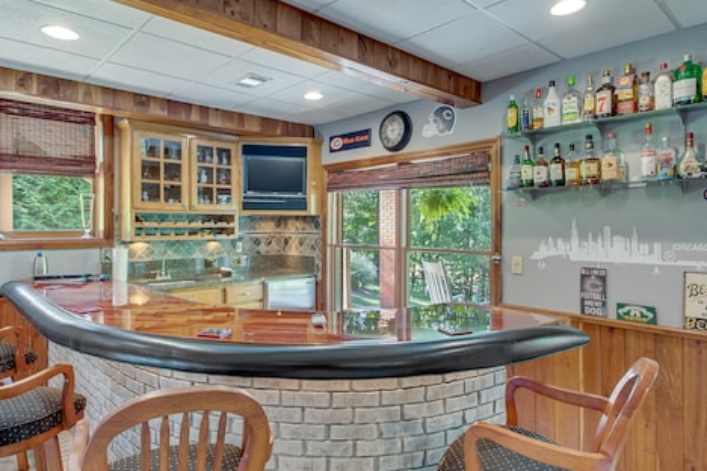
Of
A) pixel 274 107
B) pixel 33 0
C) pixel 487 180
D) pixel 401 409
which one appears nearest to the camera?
pixel 401 409

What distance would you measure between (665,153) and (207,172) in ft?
12.3

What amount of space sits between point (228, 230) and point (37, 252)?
166 cm

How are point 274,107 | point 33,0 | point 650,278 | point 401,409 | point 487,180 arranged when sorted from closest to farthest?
point 401,409 < point 33,0 < point 650,278 < point 487,180 < point 274,107

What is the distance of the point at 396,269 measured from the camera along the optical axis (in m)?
4.32

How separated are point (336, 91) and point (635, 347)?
8.91ft

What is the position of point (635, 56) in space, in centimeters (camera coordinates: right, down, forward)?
(164, -105, 273)

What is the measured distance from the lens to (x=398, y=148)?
413 centimetres

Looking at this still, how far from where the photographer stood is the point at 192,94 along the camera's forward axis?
3.84 m

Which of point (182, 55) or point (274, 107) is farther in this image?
point (274, 107)

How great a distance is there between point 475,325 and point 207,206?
330 cm

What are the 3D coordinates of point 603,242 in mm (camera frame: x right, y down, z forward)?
(1541, 40, 2916)

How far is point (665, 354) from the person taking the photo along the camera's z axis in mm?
2679

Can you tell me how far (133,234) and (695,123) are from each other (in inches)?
162

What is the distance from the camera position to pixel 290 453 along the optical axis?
1765mm

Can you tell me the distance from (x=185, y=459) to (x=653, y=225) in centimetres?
272

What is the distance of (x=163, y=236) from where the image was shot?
431cm

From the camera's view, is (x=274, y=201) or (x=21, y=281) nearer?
(x=21, y=281)

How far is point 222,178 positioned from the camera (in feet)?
15.5

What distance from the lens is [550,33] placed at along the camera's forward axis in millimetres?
2612

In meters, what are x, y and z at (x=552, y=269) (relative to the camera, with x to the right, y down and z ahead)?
(1.32, 0.22, 3.15)

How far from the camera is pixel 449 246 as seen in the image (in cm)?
392

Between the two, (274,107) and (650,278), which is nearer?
(650,278)
